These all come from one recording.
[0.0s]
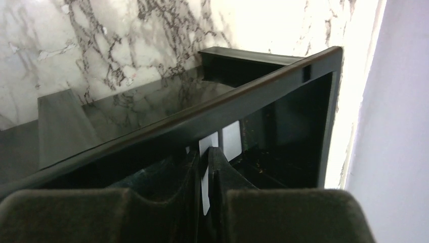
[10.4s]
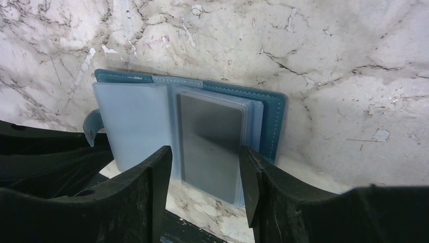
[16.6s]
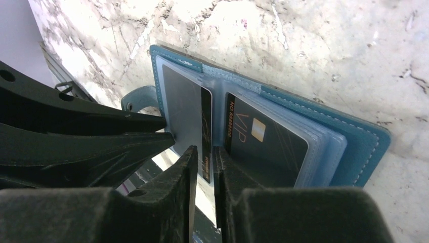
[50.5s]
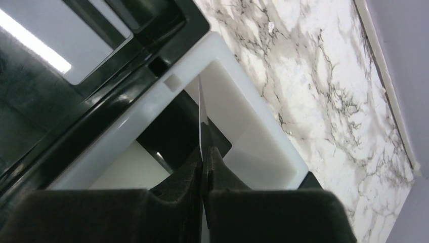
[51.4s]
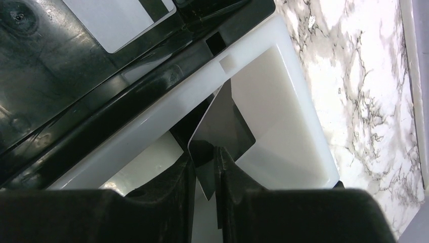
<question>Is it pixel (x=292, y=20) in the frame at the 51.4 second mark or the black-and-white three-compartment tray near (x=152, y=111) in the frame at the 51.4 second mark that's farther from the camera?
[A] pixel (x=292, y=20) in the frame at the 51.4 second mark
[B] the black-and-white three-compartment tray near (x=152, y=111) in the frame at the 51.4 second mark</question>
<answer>A</answer>
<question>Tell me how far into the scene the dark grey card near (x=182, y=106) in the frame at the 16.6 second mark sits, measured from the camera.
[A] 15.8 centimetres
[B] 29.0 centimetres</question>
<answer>A</answer>
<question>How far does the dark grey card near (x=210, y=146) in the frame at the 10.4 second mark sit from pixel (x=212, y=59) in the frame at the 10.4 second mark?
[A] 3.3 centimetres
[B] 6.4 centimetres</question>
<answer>B</answer>
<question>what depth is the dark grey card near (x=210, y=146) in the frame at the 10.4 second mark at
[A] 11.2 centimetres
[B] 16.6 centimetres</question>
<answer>B</answer>
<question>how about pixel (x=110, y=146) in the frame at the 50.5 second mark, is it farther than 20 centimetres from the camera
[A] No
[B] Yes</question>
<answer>A</answer>
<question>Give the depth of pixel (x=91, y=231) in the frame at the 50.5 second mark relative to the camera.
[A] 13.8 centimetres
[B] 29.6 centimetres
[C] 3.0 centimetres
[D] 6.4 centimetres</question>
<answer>C</answer>
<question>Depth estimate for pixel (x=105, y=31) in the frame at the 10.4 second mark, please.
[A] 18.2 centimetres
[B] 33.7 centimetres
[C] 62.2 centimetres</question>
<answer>A</answer>
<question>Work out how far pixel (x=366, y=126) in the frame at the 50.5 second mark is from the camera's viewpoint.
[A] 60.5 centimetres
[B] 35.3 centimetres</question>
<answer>B</answer>
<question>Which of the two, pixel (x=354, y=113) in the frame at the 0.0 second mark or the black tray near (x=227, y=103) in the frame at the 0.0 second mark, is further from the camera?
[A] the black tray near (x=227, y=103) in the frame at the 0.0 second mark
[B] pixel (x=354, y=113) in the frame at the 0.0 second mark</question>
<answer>B</answer>
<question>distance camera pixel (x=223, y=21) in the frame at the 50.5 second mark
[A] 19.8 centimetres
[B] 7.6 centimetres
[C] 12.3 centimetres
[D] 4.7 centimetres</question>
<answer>A</answer>
